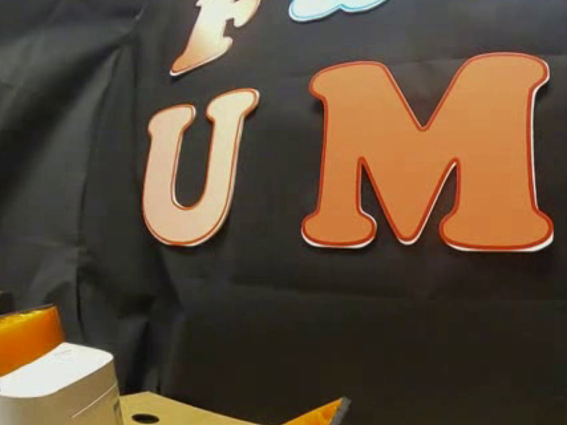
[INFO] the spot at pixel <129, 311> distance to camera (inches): 38.3
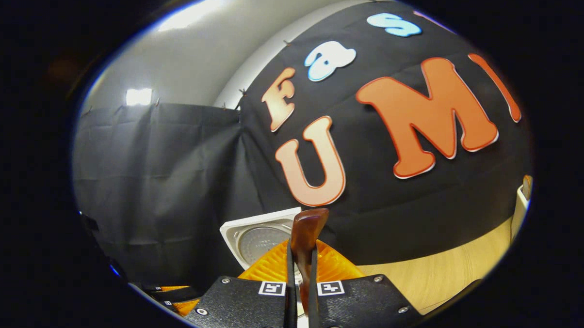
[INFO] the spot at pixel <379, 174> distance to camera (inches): 11.7
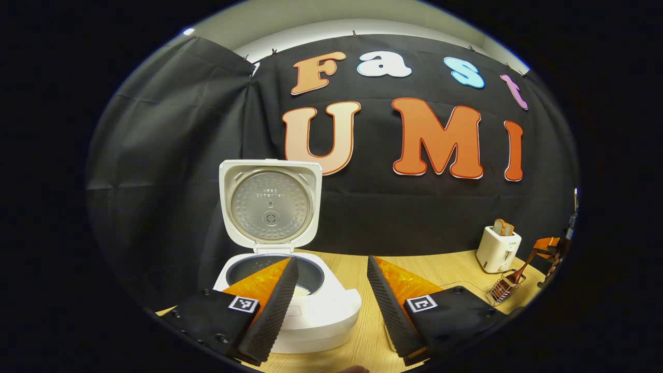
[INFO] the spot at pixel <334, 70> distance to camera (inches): 22.5
